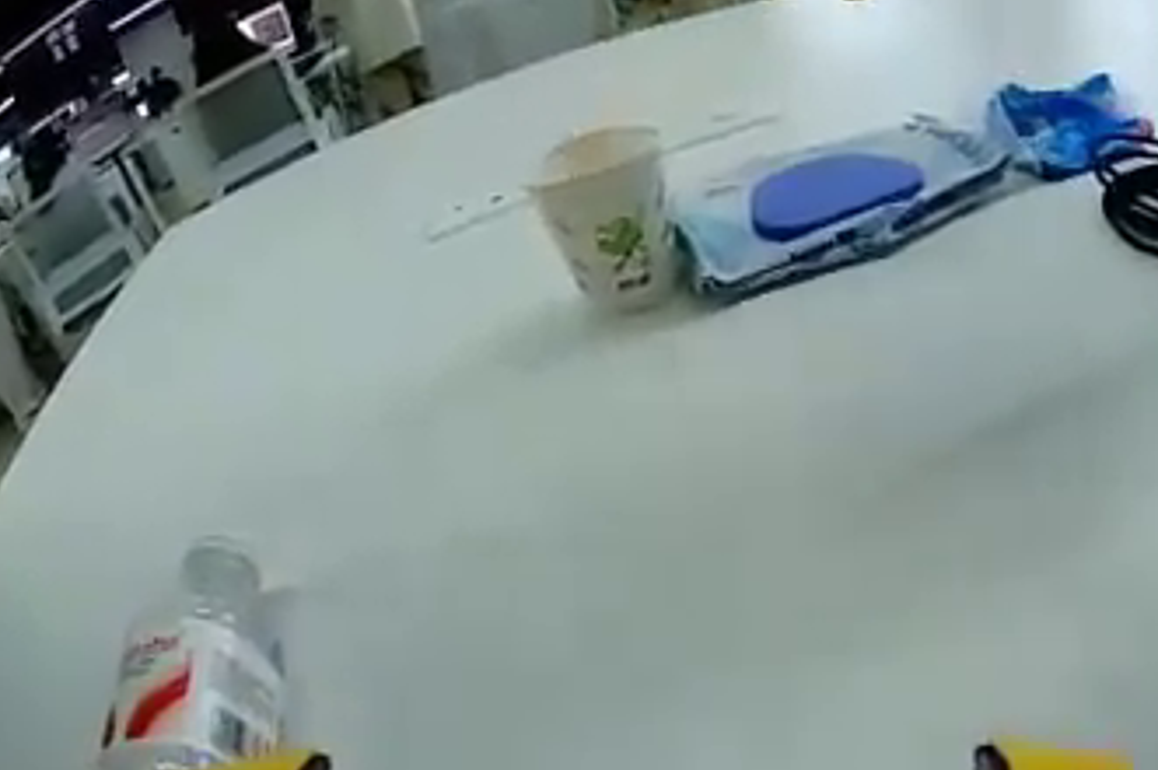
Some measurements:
Suppose the blue lid seen at (813, 194) gets towed away from the paper cup seen at (596, 194). Which side of the blue lid seen at (813, 194) is at the back, left or right?
left
To switch this shot from landscape to portrait, suppose you rotate it a quarter turn to the left, counterclockwise. Would the blue lid seen at (813, 194) then sit above or below the paper cup seen at (596, 194)?
above
